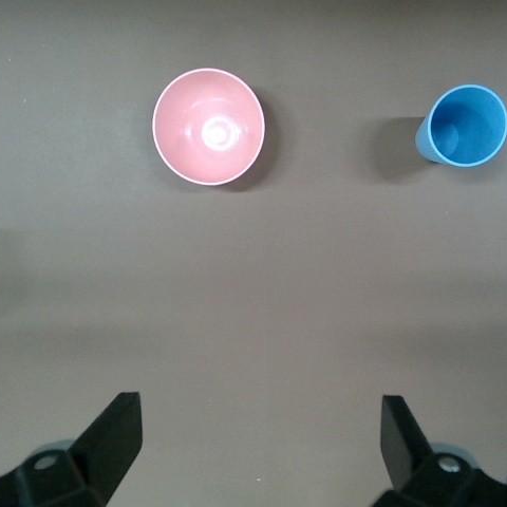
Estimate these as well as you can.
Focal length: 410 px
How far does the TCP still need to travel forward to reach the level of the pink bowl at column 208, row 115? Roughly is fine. about 15 inches
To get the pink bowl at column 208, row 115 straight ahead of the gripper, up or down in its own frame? up
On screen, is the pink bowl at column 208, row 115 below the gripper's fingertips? no
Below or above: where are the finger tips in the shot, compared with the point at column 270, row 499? above
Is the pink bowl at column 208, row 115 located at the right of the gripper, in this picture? no
